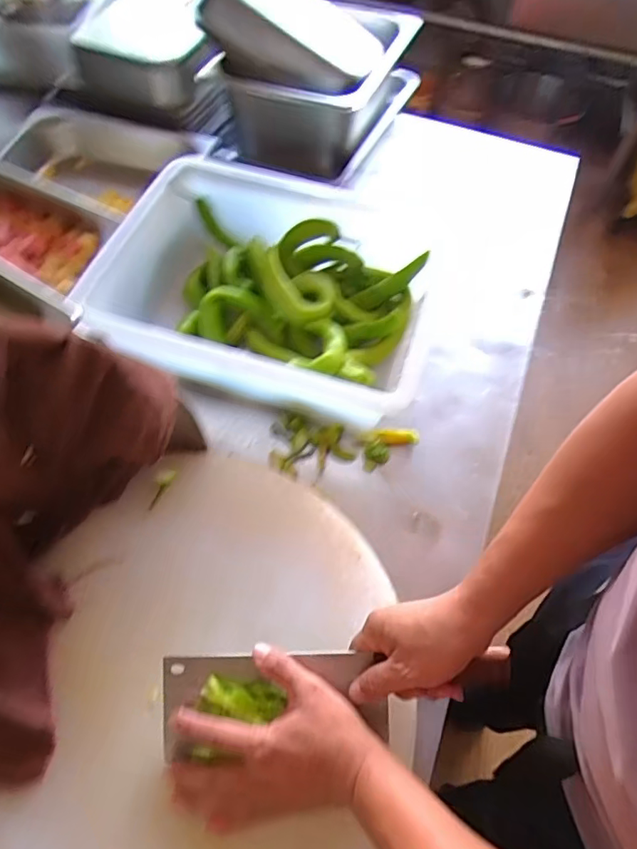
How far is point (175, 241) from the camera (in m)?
0.602
